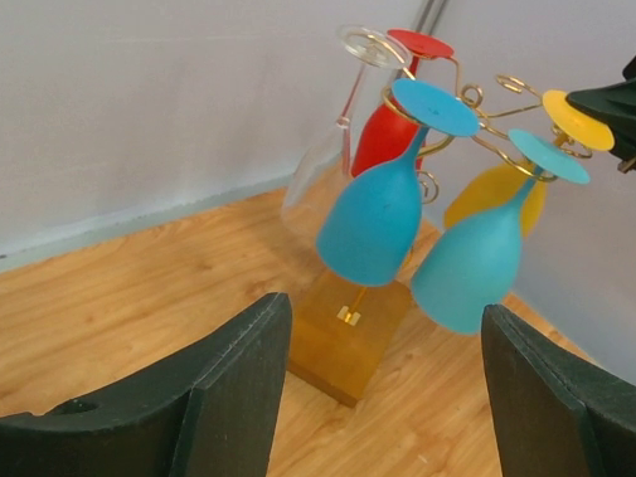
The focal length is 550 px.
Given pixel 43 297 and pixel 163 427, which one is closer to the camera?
pixel 163 427

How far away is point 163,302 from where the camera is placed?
0.63 m

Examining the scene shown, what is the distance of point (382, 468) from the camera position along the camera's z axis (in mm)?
555

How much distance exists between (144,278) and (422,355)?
13.83 inches

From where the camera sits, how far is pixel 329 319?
0.66 meters

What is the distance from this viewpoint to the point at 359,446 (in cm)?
56.9

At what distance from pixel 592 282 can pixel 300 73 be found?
21.72 inches

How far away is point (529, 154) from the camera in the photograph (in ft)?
1.32

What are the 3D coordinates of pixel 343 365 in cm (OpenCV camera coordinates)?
(3.0, 14.5, 61.9)

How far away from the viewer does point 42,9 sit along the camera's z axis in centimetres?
49.4

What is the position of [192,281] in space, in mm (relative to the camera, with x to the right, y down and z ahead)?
(-147, 51, 670)

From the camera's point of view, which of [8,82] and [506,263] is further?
[8,82]

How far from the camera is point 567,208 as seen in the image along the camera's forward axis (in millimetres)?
811

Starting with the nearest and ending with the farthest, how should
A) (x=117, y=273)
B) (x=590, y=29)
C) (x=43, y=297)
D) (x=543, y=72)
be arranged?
1. (x=43, y=297)
2. (x=117, y=273)
3. (x=590, y=29)
4. (x=543, y=72)

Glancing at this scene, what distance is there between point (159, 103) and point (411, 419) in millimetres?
462

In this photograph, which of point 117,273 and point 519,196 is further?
point 117,273

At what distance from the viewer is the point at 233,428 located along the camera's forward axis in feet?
0.32

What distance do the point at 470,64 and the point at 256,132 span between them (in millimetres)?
362

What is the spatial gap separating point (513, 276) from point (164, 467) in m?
0.45

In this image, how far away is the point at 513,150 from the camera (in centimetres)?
82.0

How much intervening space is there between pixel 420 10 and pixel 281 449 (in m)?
0.69

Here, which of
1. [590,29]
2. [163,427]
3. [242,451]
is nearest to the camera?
[163,427]

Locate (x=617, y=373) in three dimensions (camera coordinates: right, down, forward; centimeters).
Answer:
(49.0, 22.1, 83.1)
